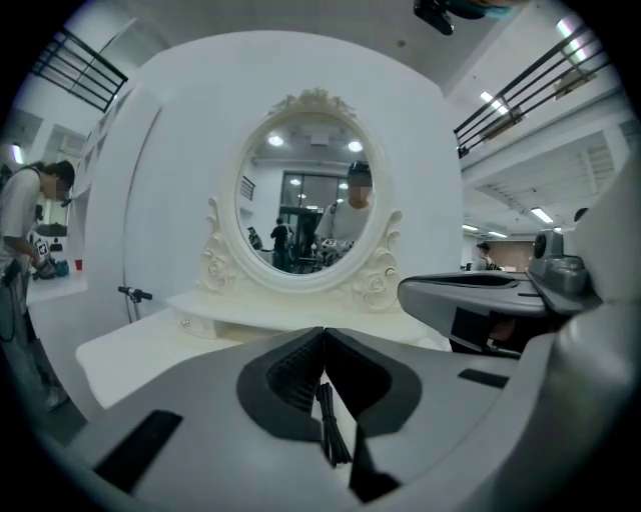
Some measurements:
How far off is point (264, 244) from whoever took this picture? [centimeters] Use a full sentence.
The camera is separated from point (264, 244) by 45.4 cm.
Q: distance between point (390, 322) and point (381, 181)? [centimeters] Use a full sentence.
The distance of point (390, 322) from point (381, 181) is about 41.5 cm.
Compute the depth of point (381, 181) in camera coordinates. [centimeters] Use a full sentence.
The scene depth at point (381, 181) is 41.4 cm.
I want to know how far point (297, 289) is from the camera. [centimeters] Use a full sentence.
In camera coordinates, point (297, 289) has a depth of 41.7 cm.
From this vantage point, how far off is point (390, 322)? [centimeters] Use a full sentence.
In camera coordinates, point (390, 322) has a depth of 38.5 cm.
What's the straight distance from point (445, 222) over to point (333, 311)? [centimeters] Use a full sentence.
The 3D distance between point (445, 222) and point (333, 311) comes to 49.2 cm.
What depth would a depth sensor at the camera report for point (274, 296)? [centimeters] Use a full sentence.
Point (274, 296) lies at roughly 42.6 cm from the camera.
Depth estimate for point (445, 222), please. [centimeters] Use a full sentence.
Point (445, 222) has a depth from the camera of 44.4 cm.
